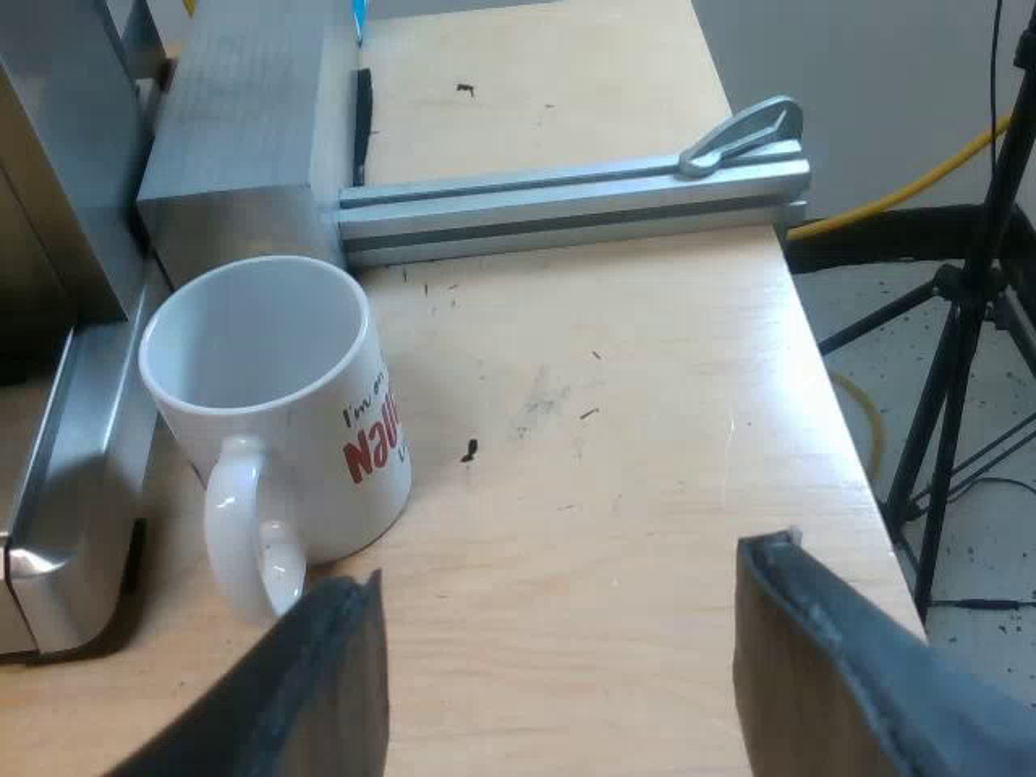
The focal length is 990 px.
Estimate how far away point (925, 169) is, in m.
1.447
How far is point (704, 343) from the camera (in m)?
0.464
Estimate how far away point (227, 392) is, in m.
0.402
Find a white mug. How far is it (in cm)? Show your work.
Location: (264, 373)
Edges: (228, 264), (334, 558)
Size in the image = √((334 - 228)² + (558 - 264)²) = 313 px
Real size ≈ 12.1 cm
Depth = focal length × real size / size in the image = 990 × 12.1 / 313 = 38.3 cm
